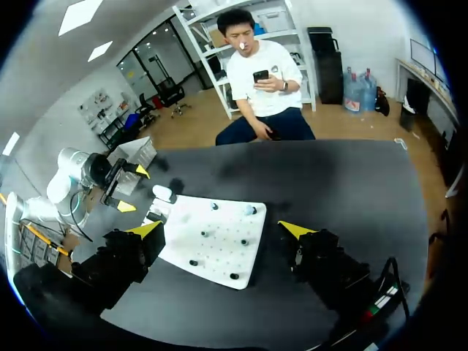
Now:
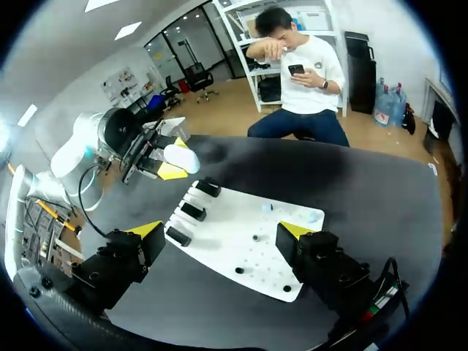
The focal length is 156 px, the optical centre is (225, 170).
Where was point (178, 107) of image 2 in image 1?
[154, 124]
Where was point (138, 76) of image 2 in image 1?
[113, 96]
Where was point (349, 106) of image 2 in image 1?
[319, 100]
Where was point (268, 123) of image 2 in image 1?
[234, 129]
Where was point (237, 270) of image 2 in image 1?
[193, 262]
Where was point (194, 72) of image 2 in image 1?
[167, 87]
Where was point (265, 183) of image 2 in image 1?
[216, 185]
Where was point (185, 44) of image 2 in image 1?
[156, 60]
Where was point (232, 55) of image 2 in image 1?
[201, 67]
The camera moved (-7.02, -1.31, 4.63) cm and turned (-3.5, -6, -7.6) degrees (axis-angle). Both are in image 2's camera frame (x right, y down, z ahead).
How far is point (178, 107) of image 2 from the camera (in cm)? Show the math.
Same point in image 1: (154, 124)
Lens distortion: too large to triangulate
Depth ≈ 346.5 cm
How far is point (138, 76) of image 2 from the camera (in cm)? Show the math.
Same point in image 1: (113, 96)
Lens distortion: too large to triangulate
Depth ≈ 337.5 cm
